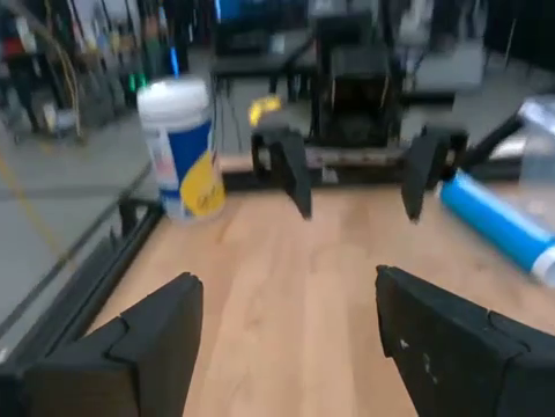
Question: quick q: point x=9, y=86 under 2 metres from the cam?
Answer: No.

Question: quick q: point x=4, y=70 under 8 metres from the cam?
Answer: Yes.

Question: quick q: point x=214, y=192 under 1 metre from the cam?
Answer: Yes.

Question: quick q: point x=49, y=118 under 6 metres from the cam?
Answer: Yes.

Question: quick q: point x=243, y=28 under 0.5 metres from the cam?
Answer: No.

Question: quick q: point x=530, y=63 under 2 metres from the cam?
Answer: No.

